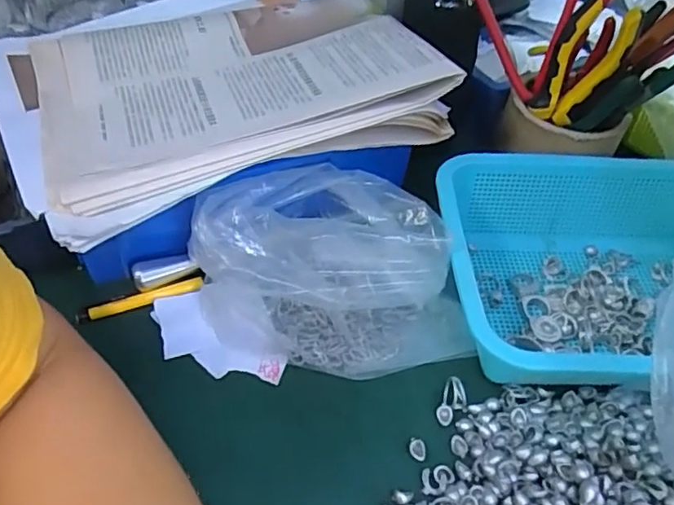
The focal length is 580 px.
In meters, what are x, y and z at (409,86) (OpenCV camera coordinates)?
(0.050, -0.114, 0.396)

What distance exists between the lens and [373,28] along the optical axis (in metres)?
0.461

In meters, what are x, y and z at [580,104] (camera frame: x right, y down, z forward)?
(0.188, -0.114, 0.445)

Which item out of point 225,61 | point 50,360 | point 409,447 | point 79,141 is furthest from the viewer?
point 225,61

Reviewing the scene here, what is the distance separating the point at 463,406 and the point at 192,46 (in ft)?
1.157

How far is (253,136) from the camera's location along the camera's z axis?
38.0cm

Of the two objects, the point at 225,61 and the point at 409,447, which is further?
the point at 225,61

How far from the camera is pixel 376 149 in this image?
1.385 ft

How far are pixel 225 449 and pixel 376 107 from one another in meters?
0.245

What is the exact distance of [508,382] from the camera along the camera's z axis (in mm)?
394

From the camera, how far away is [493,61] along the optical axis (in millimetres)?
609

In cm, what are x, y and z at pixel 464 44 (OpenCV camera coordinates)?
(10.6, -17.4, 48.2)

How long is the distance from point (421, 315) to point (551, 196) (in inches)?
6.05

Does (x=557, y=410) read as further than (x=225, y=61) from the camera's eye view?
No

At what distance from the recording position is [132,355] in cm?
40.6

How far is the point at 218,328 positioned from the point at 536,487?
0.745ft

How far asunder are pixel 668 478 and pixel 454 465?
117mm

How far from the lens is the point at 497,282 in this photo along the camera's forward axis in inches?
17.83

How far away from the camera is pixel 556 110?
45.4 cm

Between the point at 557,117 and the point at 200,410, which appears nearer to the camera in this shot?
the point at 200,410

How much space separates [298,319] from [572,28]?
28.7 cm

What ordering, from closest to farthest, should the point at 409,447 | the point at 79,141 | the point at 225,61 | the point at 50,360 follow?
1. the point at 50,360
2. the point at 409,447
3. the point at 79,141
4. the point at 225,61

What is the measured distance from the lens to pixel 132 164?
0.363 meters
